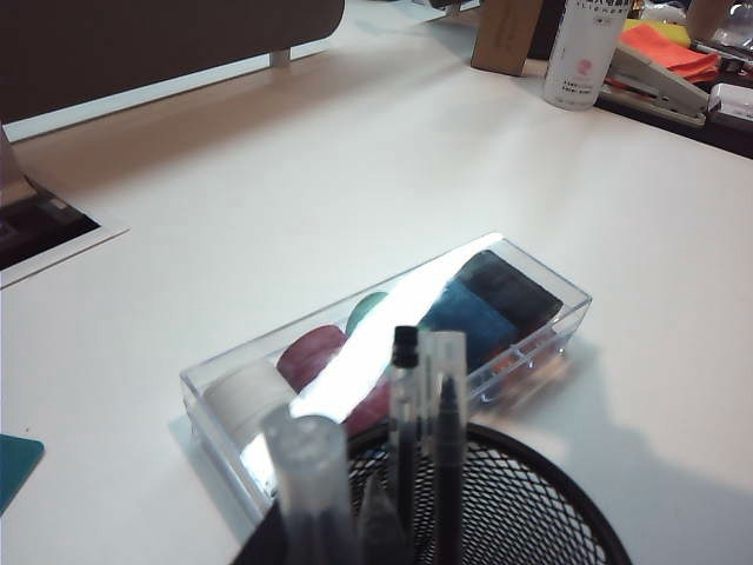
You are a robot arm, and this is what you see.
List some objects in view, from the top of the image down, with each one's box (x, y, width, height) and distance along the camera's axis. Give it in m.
1. brown cardboard box: [471, 0, 71, 75]; 0.668 m
2. white spray can: [544, 0, 89, 109]; 0.563 m
3. orange cloth: [620, 25, 100, 57]; 0.695 m
4. pen: [691, 40, 62, 25]; 0.860 m
5. stapler: [599, 42, 109, 86]; 0.634 m
6. clear plastic box: [181, 234, 410, 289]; 0.292 m
7. pen: [388, 326, 31, 214]; 0.144 m
8. pen: [417, 331, 22, 126]; 0.145 m
9. pen: [433, 332, 34, 233]; 0.147 m
10. black mesh pen holder: [348, 425, 283, 140]; 0.157 m
11. teal card: [0, 434, 45, 80]; 0.230 m

